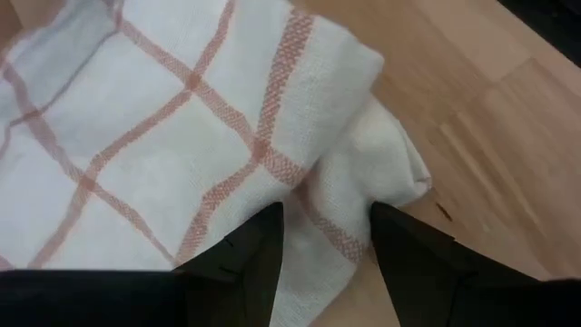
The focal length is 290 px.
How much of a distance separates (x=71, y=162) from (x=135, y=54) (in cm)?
6.0

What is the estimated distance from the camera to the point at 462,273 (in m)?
0.06

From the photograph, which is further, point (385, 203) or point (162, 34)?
point (162, 34)

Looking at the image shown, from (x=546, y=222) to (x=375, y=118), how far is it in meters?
0.06

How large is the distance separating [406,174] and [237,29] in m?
0.08

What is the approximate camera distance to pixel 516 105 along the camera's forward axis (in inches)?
3.79

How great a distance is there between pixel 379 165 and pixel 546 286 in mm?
67

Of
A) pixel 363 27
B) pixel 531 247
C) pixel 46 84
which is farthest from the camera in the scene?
pixel 46 84

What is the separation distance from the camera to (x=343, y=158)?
0.347 ft

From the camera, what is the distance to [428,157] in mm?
101

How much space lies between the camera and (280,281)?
11.0 cm

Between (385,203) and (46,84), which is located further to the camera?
(46,84)

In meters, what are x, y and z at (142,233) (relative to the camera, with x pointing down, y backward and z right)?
(0.029, -0.125, -0.065)

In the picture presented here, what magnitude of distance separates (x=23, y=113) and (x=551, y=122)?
0.23 meters

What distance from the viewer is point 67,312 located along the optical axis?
3.7cm

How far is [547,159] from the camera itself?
0.09 meters

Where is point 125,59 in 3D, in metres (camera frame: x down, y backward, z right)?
(-0.051, -0.139, -0.080)

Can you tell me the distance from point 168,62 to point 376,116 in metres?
0.10

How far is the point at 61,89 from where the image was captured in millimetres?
147

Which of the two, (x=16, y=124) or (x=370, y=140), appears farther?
(x=16, y=124)

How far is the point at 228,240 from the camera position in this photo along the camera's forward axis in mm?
74

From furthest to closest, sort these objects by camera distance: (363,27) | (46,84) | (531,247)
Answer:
(46,84), (363,27), (531,247)

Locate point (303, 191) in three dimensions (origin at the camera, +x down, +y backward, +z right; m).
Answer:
(0.009, -0.110, 0.004)
